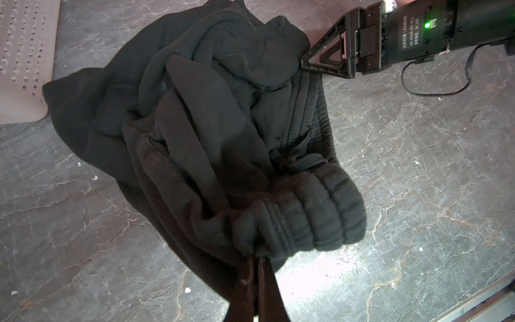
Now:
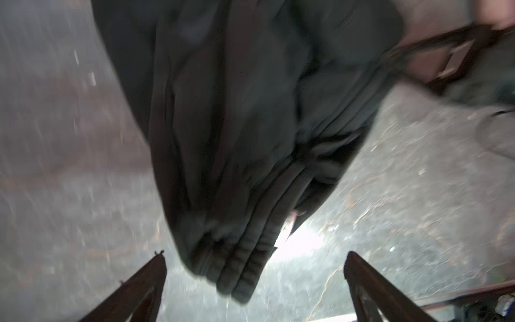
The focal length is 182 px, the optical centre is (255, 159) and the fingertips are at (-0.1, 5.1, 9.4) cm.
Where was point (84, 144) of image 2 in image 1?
[95, 240]
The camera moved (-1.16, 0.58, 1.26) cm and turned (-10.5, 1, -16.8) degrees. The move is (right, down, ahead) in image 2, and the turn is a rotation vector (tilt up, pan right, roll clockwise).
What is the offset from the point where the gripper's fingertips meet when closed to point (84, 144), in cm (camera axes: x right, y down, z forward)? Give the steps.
In image 1: (95, 240)
Lens distortion: small, but non-square pixels can throw off triangulation
Depth by eye ≈ 21.7 cm
Right of the camera = (x - centre x) · depth / focal length = (84 - 255) · 21.7 / 182 = -20.4 cm
Down from the camera = (y - centre y) · depth / focal length = (144 - 159) · 21.7 / 182 = -1.8 cm
Offset = (right, down, depth) - fingertips = (-20.4, -1.8, 21.7) - (-0.1, 5.1, 9.4) = (-20.3, -6.9, 12.3) cm
Would the fingertips close on that exact spot? no
